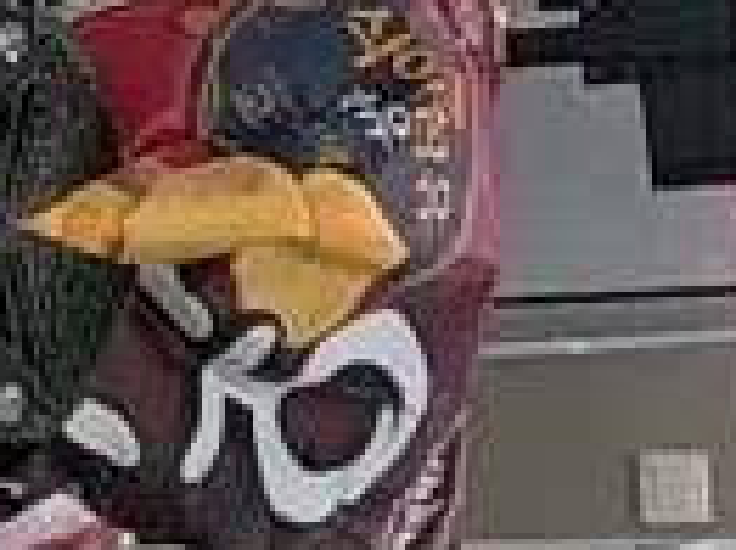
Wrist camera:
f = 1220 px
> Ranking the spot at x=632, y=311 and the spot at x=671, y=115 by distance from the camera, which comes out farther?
the spot at x=632, y=311
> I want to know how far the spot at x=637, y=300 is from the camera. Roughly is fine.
about 2.2 meters
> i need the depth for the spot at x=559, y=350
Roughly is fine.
about 2.0 meters
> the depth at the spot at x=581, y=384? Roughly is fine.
about 2.2 meters
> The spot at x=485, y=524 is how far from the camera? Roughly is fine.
about 2.2 meters
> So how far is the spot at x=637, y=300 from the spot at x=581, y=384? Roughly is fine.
about 0.2 meters
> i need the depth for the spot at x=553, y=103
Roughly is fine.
about 2.3 meters
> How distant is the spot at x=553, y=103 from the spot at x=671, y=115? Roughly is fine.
about 0.8 meters
